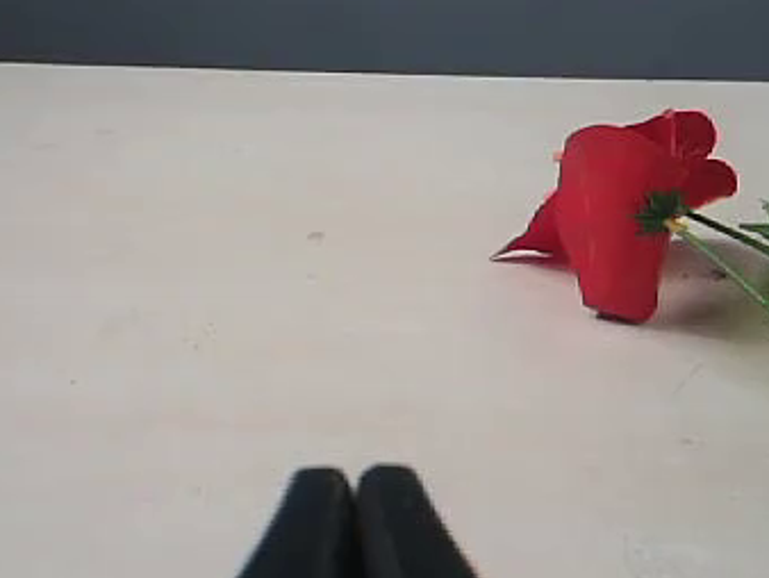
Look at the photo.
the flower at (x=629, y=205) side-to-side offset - 11.0 cm to the right
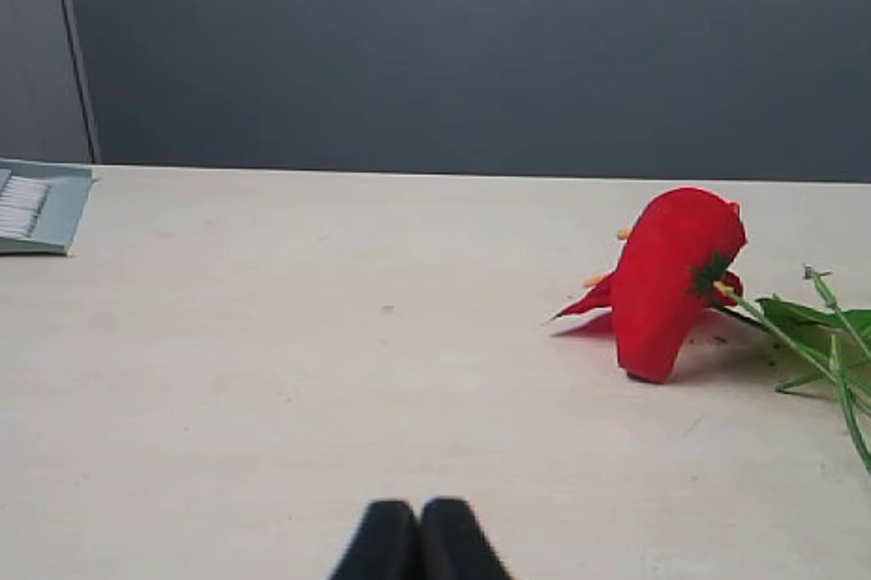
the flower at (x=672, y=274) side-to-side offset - 12.0 cm to the right
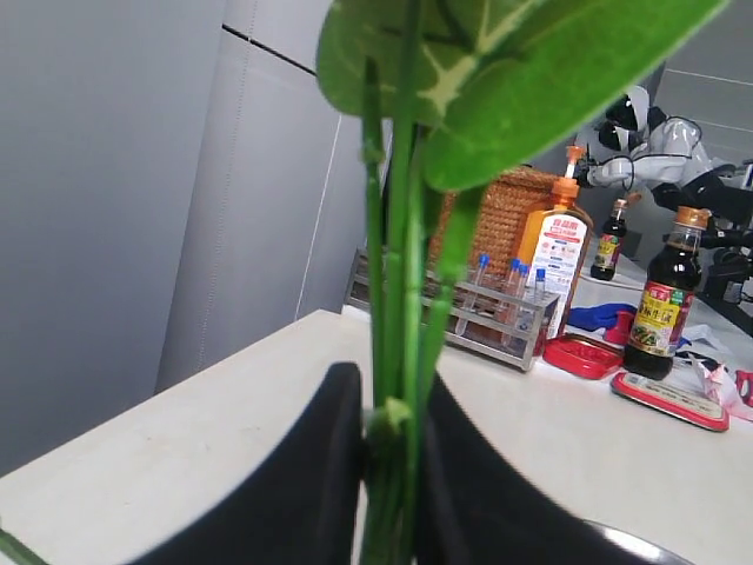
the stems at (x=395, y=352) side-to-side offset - 0.2 cm to the right
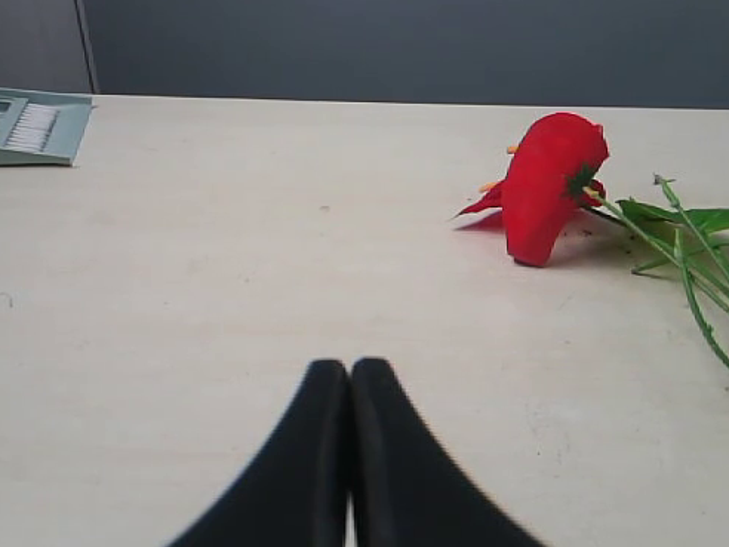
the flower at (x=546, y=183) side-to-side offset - 11.8 cm to the right
